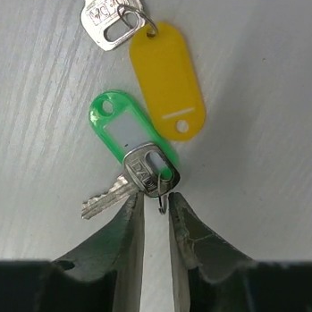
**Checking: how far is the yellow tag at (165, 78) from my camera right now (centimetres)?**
14.0 cm

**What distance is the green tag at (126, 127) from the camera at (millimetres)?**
150 mm

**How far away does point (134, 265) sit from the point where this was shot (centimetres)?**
9.1 cm

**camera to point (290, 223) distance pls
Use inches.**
6.2 in

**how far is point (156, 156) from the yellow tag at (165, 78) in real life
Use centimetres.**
3.4 cm

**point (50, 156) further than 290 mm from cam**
no

